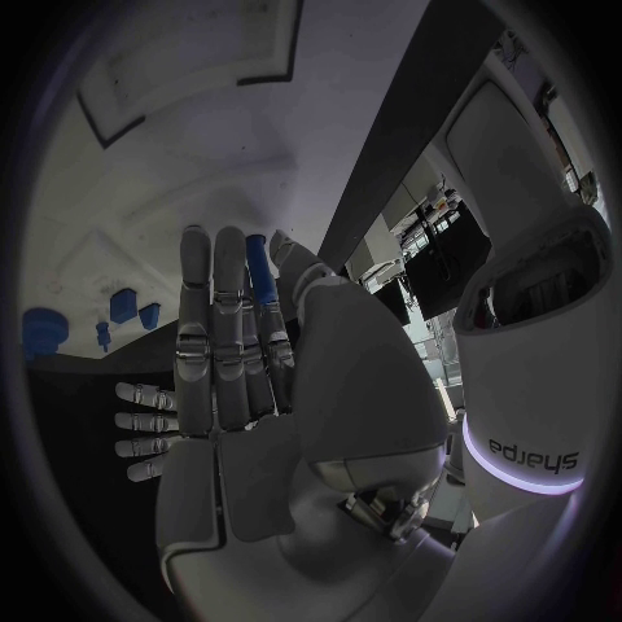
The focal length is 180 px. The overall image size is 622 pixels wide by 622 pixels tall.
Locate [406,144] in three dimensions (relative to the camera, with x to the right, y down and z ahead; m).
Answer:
(0.083, -0.110, 0.105)

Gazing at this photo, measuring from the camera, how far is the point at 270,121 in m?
0.06

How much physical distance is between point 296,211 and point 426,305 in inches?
42.63

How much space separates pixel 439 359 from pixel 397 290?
2.32 meters

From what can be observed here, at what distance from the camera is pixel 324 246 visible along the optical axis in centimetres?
22.3

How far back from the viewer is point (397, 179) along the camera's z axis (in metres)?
0.14

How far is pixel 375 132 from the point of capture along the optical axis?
0.295 feet

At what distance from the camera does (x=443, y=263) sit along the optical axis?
2.490ft

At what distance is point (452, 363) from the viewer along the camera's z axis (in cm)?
249.4

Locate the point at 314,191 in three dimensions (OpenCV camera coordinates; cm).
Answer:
(0.6, -7.1, 11.9)

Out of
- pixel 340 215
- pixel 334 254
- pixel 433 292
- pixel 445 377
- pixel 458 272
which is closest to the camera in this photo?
pixel 340 215

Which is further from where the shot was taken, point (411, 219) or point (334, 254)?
point (411, 219)

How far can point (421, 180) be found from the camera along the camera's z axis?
26.42 inches

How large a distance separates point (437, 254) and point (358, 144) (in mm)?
986

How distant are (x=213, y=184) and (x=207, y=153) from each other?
14 millimetres

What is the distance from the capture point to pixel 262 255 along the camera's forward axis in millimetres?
124

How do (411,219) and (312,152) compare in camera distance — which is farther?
(411,219)

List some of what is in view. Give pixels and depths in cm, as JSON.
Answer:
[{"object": "blue peg", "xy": [259, 268], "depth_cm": 12.3}]
